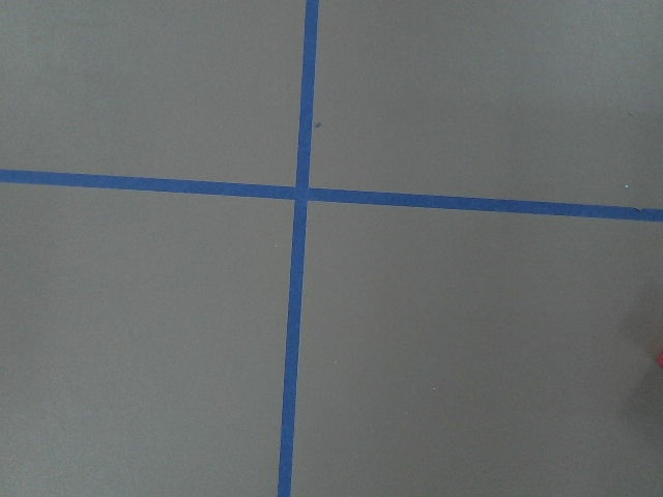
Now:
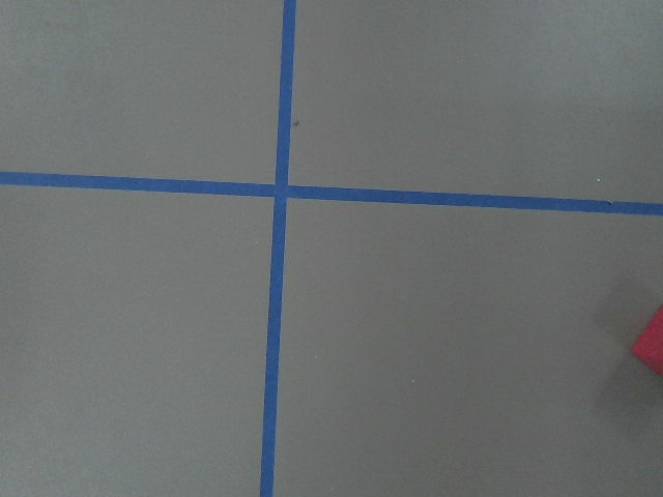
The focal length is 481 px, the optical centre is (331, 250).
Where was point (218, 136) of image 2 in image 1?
[238, 137]
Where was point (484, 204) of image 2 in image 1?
[508, 209]
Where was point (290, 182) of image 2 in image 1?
[311, 185]
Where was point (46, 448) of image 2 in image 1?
[62, 450]
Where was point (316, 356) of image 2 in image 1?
[335, 362]
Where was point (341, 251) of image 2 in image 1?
[362, 255]
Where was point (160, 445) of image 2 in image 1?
[176, 449]
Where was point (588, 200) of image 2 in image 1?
[615, 206]
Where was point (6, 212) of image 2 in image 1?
[24, 212]
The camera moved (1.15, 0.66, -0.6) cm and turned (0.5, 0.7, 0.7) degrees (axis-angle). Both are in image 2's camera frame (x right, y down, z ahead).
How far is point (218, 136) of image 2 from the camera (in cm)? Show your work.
Same point in image 1: (238, 137)
Lens distortion: small
Corrected for the turn = (238, 137) rotated by (-0.5, -0.7, -0.7) degrees = (231, 142)
Parallax in x = 231 - 218 = 13 px
Pixels from centre = 231 - 331 = -100 px
Depth = (focal length * move right - pixels from centre * move ahead) / parallax = (481 * 1.15 - (-100) * (-0.6)) / 13 = (553.15 - 60) / 13 = 493.15 / 13 = 37.9 cm
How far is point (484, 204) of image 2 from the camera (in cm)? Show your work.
Same point in image 1: (508, 209)
Lens distortion: small
Corrected for the turn = (508, 209) rotated by (-0.5, -0.7, -0.7) degrees = (501, 211)
Parallax in x = 501 - 484 = 17 px
Pixels from centre = 501 - 331 = 170 px
Depth = (focal length * move right - pixels from centre * move ahead) / parallax = (481 * 1.15 - 170 * (-0.6)) / 17 = (553.15 - (-102)) / 17 = 655.15 / 17 = 38.5 cm
